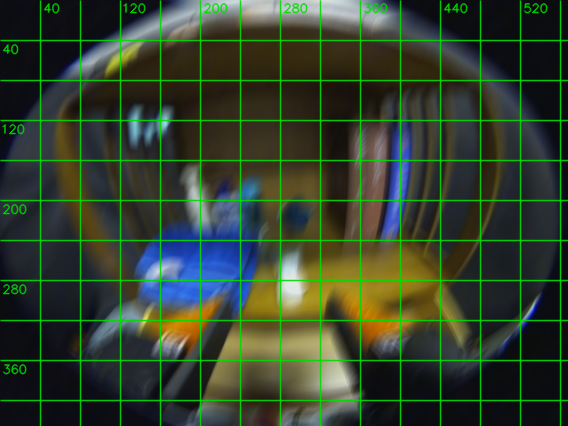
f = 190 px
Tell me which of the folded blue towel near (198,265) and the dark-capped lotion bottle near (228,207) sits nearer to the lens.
the folded blue towel
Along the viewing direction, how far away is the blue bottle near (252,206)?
37.0cm
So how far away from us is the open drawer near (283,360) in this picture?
23.4cm
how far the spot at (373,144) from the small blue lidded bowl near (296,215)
22.7cm
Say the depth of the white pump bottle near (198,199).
36.8cm
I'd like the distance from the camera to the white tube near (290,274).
26.6cm
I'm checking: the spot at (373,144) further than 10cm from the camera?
yep
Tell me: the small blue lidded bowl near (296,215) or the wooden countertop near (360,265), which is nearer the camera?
the wooden countertop
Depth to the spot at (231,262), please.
25.3cm
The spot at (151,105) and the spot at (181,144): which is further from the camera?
the spot at (181,144)
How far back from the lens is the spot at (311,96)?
38.2cm
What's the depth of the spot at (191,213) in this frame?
37.6cm
